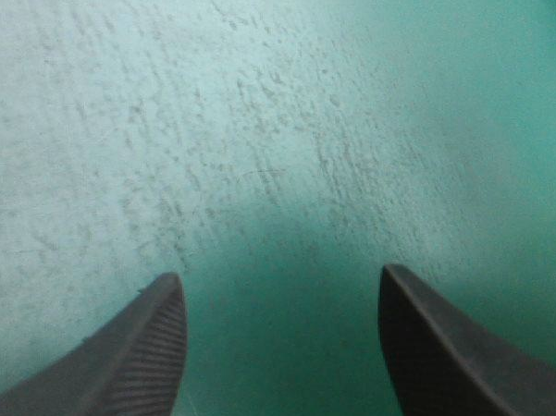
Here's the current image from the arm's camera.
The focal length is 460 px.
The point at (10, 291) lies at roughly 0.188 metres from the camera.
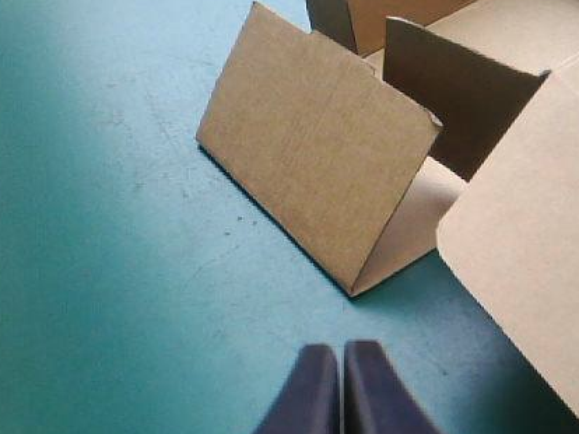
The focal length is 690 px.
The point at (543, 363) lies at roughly 0.231 metres from the camera.
